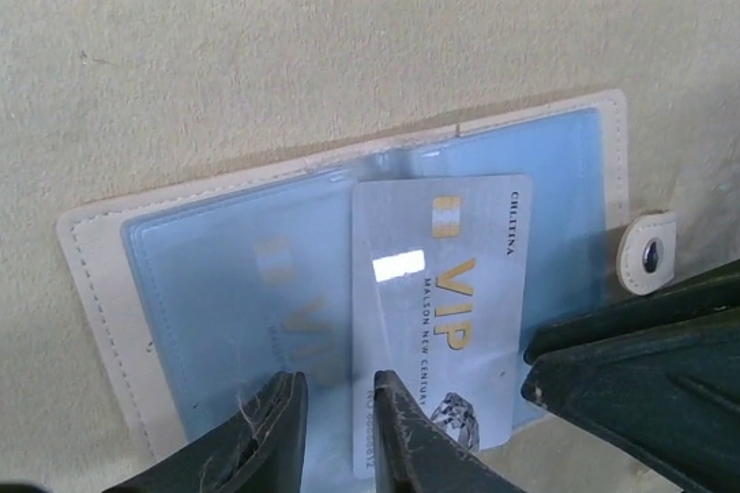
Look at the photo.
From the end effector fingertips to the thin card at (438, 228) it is 5.1 centimetres.
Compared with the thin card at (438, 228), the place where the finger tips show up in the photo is lower.
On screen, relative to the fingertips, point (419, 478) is lower.
